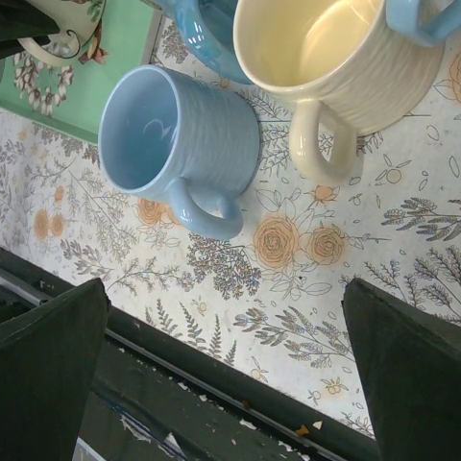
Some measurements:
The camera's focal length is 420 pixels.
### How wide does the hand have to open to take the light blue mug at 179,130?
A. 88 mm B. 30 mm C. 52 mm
A

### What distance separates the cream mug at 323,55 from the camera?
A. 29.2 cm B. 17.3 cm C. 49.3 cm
A

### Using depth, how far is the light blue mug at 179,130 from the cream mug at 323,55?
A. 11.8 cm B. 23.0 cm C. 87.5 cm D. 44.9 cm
A

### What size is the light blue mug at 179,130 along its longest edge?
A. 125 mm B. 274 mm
A

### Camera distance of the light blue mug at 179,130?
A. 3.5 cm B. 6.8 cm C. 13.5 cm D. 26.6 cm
D

